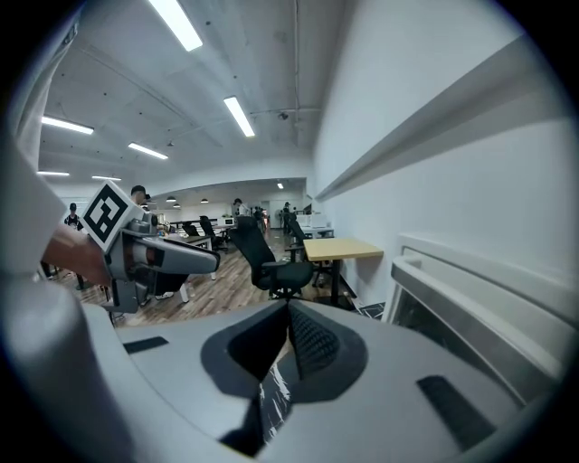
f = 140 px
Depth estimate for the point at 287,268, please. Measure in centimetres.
129.5 cm
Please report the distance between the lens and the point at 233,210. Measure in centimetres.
445.5 cm
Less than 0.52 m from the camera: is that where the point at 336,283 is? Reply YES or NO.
NO
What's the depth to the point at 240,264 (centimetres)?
284.6 cm
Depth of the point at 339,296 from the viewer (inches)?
59.5 in
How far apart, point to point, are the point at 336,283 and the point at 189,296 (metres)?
1.913 m
